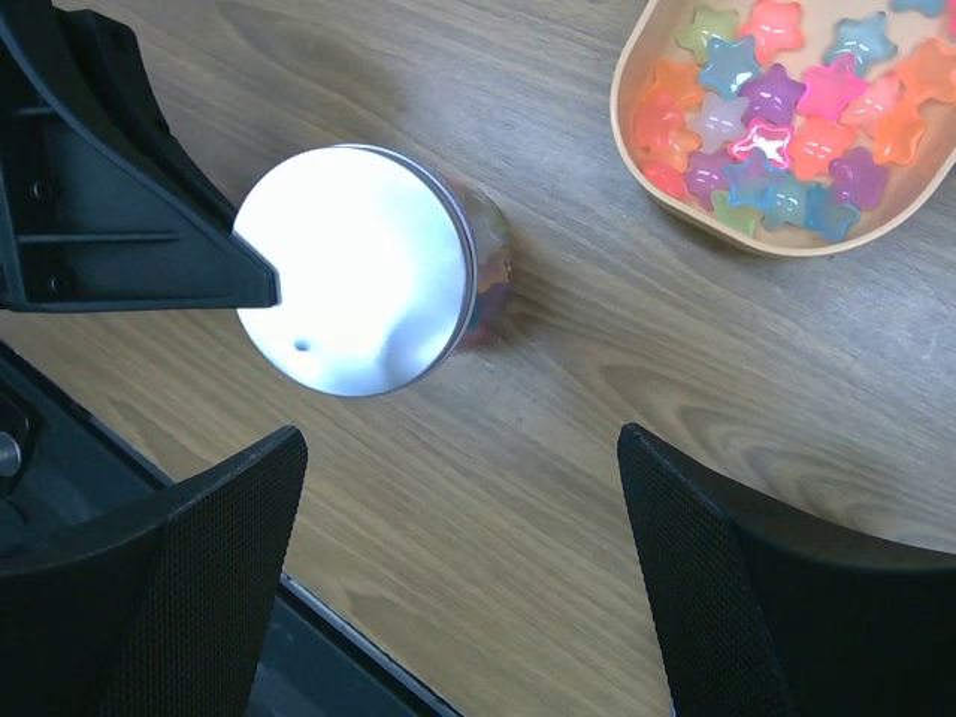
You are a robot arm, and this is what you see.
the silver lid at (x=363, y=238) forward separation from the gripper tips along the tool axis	6.1 cm.
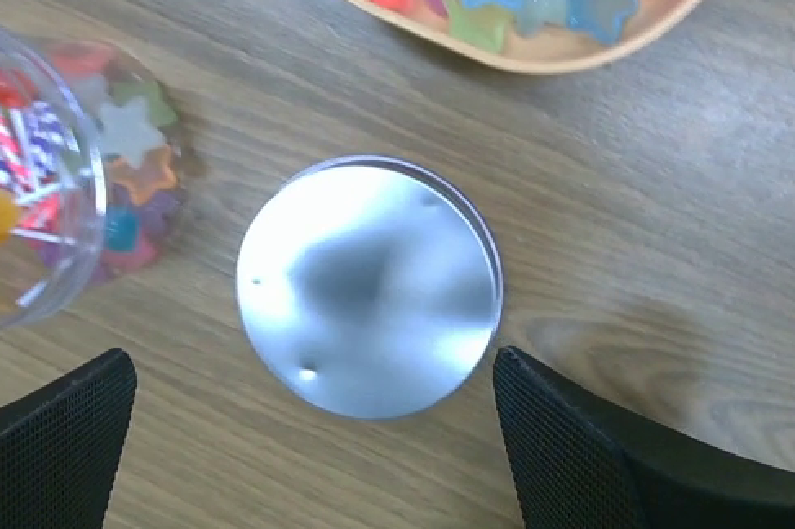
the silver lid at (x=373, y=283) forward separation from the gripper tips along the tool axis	4.6 cm.
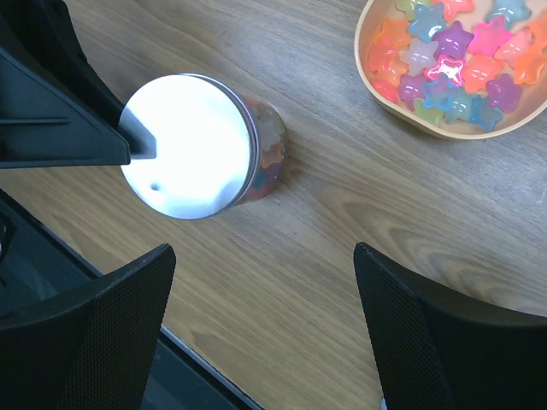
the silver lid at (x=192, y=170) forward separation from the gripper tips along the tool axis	5.3 cm.
